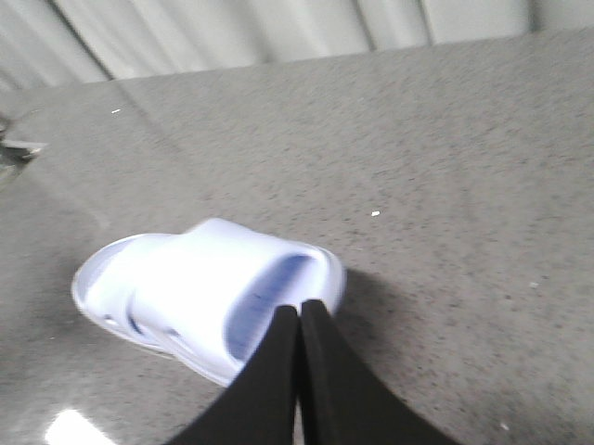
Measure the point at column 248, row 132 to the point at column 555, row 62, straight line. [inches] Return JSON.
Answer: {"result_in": 12.6}
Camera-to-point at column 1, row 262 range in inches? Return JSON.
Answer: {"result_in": 23.7}
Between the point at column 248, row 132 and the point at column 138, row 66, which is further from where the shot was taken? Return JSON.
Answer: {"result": "point at column 138, row 66"}
